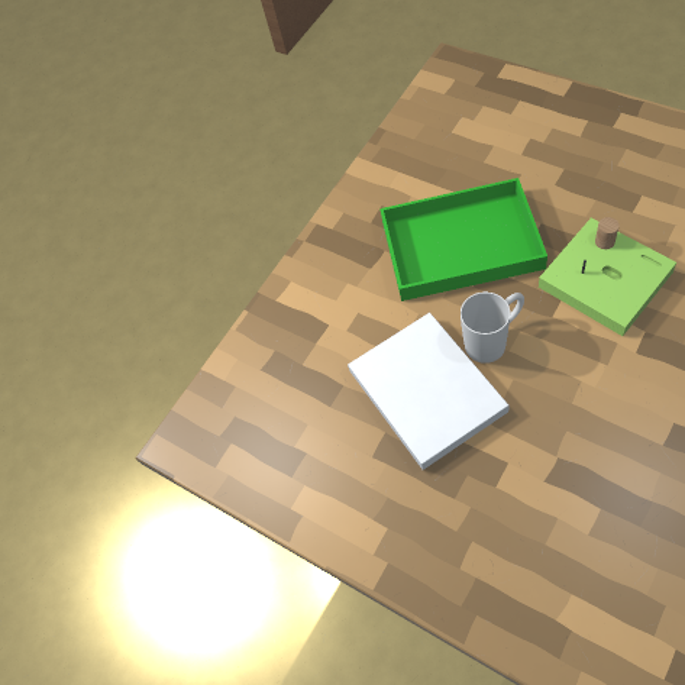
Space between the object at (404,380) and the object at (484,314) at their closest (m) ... 0.008 metres
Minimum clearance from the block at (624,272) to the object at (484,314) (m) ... 0.063 metres
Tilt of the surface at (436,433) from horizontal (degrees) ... 0°
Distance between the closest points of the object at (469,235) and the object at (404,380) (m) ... 0.047 metres
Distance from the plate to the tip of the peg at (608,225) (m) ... 0.042 metres
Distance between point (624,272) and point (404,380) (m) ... 0.379 metres
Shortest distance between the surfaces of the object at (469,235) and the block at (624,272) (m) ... 0.010 metres
